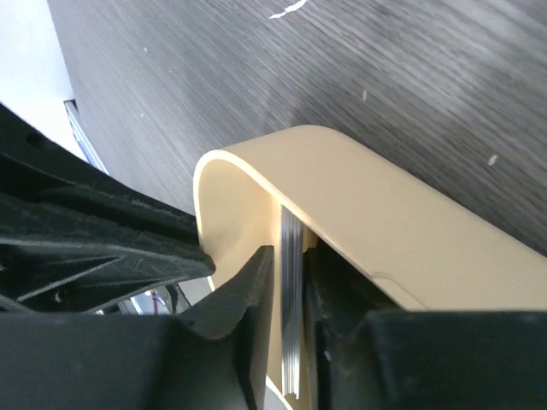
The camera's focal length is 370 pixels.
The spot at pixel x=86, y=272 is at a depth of 15 cm.
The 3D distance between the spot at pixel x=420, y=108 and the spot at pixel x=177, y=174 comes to 23 cm.
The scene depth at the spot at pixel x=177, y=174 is 29 cm.
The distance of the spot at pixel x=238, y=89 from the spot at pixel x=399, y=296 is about 13 cm.
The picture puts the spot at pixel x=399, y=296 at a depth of 7 cm.
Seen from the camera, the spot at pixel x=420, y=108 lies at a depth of 10 cm.
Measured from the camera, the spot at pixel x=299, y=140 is 11 cm away.
